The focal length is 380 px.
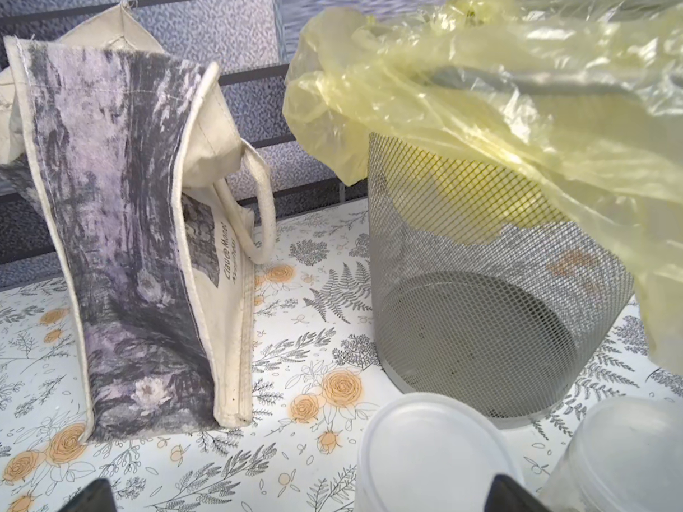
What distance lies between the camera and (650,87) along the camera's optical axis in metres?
0.15

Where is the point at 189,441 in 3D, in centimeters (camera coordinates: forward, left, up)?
(32.0, 13.9, -15.8)

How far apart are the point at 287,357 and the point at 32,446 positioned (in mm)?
253

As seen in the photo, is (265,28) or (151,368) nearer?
(151,368)

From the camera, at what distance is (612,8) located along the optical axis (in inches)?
12.35

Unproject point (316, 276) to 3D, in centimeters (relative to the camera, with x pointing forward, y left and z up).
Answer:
(50.6, 3.6, -2.7)

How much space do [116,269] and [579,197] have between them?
32.0 cm

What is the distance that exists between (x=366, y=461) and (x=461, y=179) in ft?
0.48

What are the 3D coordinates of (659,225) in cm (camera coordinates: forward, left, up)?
(16.7, -12.4, 1.1)

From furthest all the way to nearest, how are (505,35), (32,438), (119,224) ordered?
(32,438), (119,224), (505,35)

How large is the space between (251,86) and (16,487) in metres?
0.52

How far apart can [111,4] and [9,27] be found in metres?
0.12

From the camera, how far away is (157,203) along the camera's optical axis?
239mm

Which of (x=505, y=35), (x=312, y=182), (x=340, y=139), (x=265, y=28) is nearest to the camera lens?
(x=505, y=35)

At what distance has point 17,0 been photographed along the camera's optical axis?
15.61 inches

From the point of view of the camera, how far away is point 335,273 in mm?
512

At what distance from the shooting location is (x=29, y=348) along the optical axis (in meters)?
0.40

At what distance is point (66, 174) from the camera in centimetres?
27.3

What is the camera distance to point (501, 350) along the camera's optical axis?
28.2 centimetres

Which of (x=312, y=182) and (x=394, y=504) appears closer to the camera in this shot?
(x=394, y=504)

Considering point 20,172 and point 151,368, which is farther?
point 20,172

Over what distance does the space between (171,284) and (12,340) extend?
330mm

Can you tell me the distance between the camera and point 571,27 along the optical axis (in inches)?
6.26
